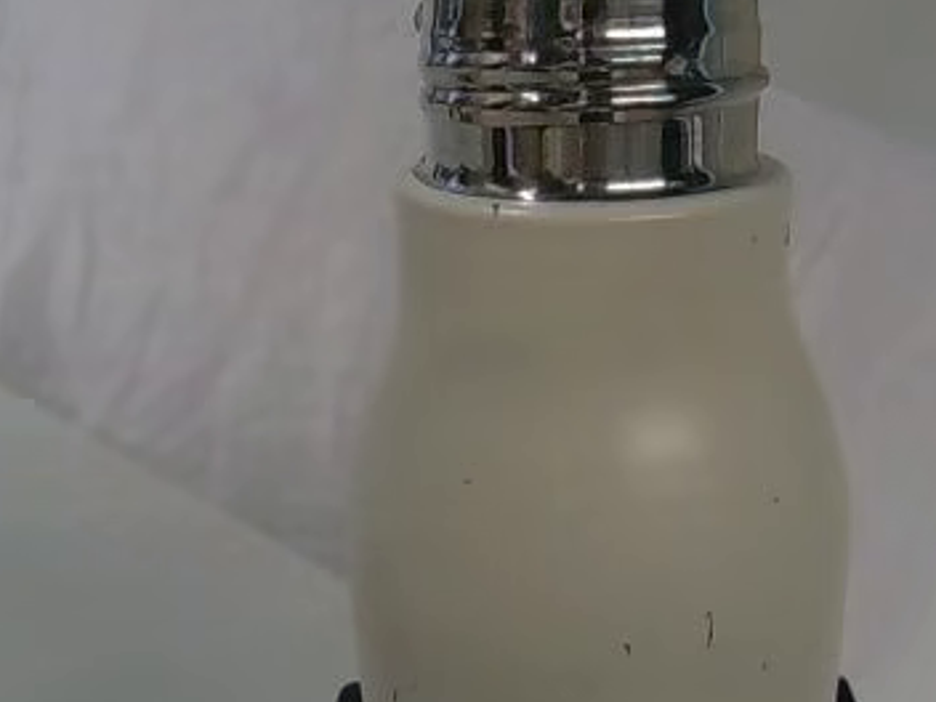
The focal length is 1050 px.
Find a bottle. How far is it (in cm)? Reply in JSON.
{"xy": [602, 588], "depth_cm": 11.5}
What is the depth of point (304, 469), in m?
0.618
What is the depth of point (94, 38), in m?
0.624
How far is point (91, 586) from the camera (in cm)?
47.2
